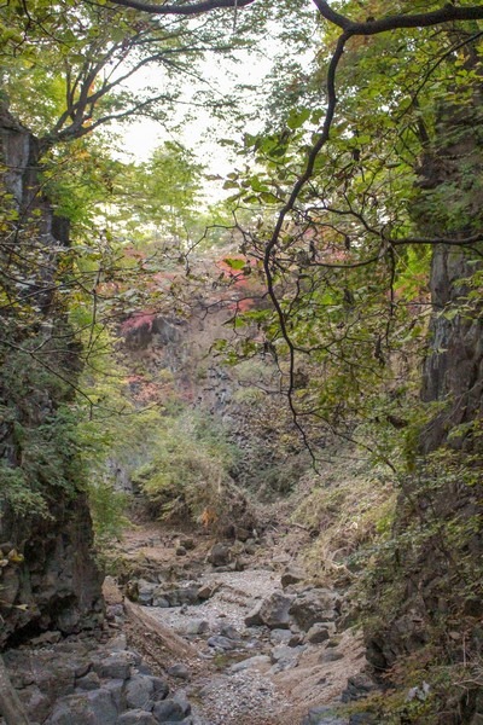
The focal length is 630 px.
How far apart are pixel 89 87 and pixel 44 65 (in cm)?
223

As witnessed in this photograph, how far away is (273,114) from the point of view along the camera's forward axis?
7.12 metres

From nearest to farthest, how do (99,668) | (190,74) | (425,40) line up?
(425,40), (99,668), (190,74)

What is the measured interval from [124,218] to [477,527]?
7.64m

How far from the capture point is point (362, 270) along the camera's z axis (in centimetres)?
442

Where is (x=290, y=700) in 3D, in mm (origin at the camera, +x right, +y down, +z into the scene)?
(600, 4140, 7770)

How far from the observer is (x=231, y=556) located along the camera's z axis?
15469mm

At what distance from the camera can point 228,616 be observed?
459 inches

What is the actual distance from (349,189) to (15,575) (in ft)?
19.6

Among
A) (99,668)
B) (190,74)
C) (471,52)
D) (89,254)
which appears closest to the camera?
(89,254)

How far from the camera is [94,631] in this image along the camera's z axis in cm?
838

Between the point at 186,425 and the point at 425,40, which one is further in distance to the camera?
the point at 186,425

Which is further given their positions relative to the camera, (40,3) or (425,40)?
(425,40)

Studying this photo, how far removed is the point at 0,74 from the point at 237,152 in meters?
6.47

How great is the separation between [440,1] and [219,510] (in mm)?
14794

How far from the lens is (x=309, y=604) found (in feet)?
34.9

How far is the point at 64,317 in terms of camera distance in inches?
274

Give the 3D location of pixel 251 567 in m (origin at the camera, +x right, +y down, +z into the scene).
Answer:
(0.24, 4.85, 15.01)

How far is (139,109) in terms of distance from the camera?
9.77 metres

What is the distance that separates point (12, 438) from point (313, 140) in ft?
19.2

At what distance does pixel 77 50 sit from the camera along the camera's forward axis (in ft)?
11.8

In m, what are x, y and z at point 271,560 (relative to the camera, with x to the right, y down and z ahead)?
(0.71, 4.74, 15.21)

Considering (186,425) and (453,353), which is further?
(186,425)
